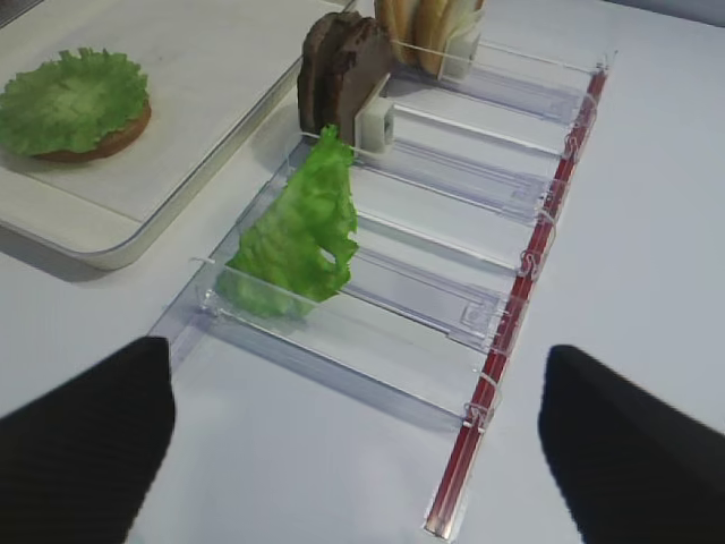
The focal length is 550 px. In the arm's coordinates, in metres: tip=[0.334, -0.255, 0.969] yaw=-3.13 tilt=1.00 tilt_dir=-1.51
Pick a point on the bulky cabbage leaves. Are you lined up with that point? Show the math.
Bulky cabbage leaves: pixel (299, 226)
Where the gripper would land, going straight down: (386, 522)
Error right in the picture ≈ -0.041 m
Error up in the picture ≈ 0.131 m
Picture right, in the arm's axes = (cos(yaw), sin(yaw)) = (cos(-3.13), sin(-3.13)) = (-1.000, -0.012)
Picture up, in the arm's axes = (-sin(yaw), cos(yaw)) = (0.012, -1.000)
Move = error right · picture right + error up · picture up = -0.041 · (-1.000, -0.012) + 0.131 · (0.012, -1.000) = (0.043, -0.131) m
Goal = tip + move = (0.334, -0.255) + (0.043, -0.131) = (0.377, -0.386) m
Distance to move = √(0.043² + (-0.131)²) = 0.138 m
Lined up (within 0.02 m)? 0.138 ≥ 0.02, so no
